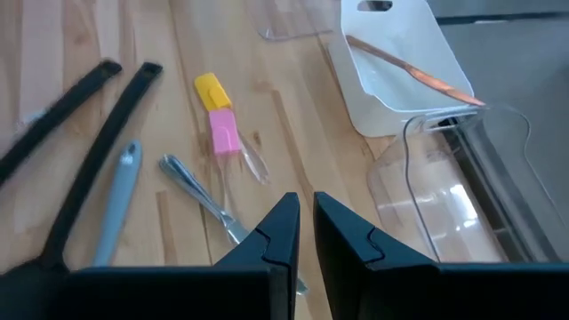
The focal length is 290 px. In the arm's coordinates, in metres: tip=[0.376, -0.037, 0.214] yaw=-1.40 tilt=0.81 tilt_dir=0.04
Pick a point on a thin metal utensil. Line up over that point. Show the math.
Thin metal utensil: pixel (172, 167)
Where the gripper would land: (264, 264)
Error right in the picture ≈ -0.107 m
Error up in the picture ≈ 0.102 m
Picture right, in the arm's axes = (cos(yaw), sin(yaw)) = (cos(-1.40), sin(-1.40)) = (0.170, -0.985)
Picture up, in the arm's axes = (-sin(yaw), cos(yaw)) = (0.985, 0.170)
Move = error right · picture right + error up · picture up = -0.107 · (0.170, -0.985) + 0.102 · (0.985, 0.170) = (0.082, 0.123) m
Goal = tip + move = (0.376, -0.037) + (0.082, 0.123) = (0.458, 0.086) m
Distance to move = √(0.082² + 0.123²) = 0.148 m
Already lined up (within 0.02 m)? 0.148 ≥ 0.02, so no
